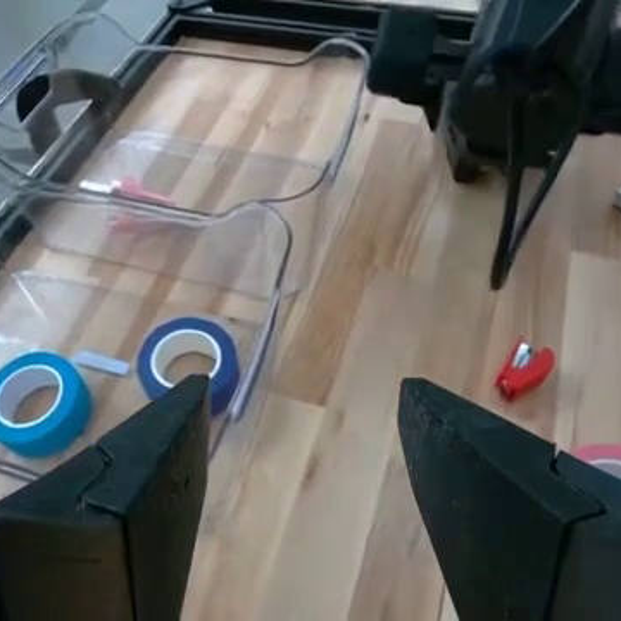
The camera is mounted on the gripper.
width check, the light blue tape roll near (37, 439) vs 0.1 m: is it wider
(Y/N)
N
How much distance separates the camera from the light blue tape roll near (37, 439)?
0.327 m
